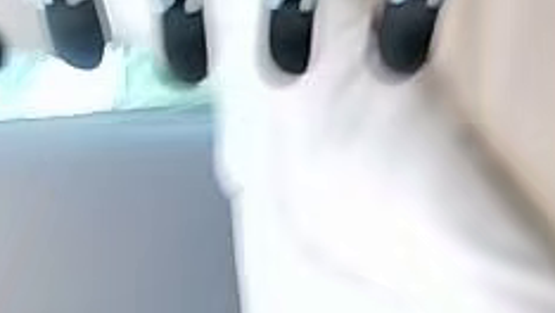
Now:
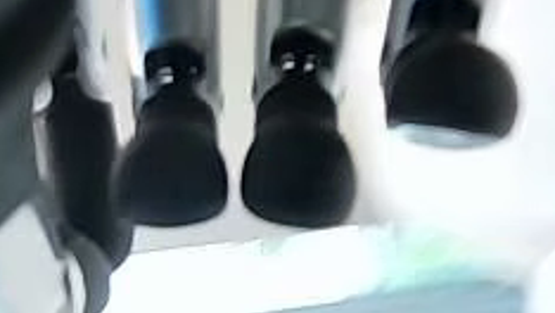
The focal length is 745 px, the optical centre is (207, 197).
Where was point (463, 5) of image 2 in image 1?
on the gripper
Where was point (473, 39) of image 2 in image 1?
on the gripper
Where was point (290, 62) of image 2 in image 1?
on the gripper
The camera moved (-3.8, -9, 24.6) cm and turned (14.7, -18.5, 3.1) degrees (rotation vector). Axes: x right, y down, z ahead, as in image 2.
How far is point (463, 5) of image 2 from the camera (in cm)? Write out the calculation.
Match in image 1: it moves with the camera, so can't triangulate
Depth by eye: about 11.1 cm
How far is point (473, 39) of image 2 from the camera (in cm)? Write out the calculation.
Match in image 1: it moves with the camera, so can't triangulate
Depth by eye: about 11.2 cm
